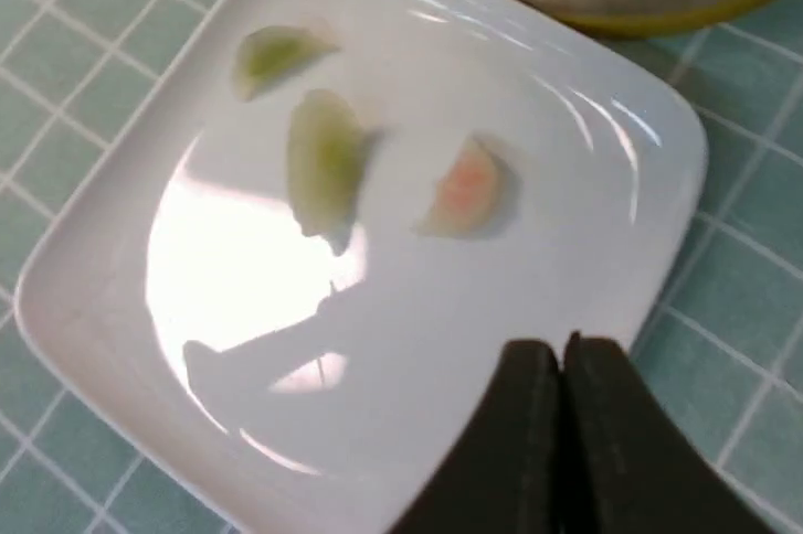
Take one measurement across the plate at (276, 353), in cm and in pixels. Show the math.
Actual size ≈ 23.8 cm
Edges: (190, 489), (540, 15)
Apparent size = √((540 − 190)² + (489 − 15)²) = 589 px
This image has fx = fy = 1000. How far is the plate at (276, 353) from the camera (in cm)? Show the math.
Depth = focal length × actual size ÷ apparent size = 1000 × 23.8 ÷ 589 = 40.4 cm
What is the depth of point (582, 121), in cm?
42.2
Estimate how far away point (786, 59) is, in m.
0.420
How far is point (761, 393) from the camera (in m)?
0.379
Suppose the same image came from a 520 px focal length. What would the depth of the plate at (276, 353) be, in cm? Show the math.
Depth = focal length × actual size ÷ apparent size = 520 × 23.8 ÷ 589 = 21.0 cm
